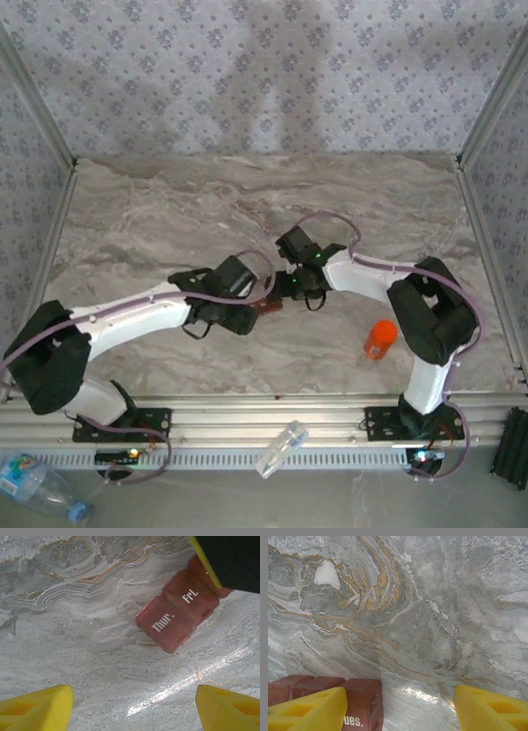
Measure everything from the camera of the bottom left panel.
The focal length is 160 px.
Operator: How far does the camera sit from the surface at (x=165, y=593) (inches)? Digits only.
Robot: 4.7
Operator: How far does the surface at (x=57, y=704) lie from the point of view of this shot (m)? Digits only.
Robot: 0.076
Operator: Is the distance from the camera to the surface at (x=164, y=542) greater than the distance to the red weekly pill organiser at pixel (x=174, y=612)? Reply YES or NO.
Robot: YES
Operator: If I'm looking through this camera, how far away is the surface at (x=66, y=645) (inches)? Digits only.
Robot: 5.8
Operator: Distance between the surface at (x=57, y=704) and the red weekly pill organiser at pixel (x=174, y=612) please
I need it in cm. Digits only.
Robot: 9.4
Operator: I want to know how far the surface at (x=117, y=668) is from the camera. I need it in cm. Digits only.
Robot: 14.8
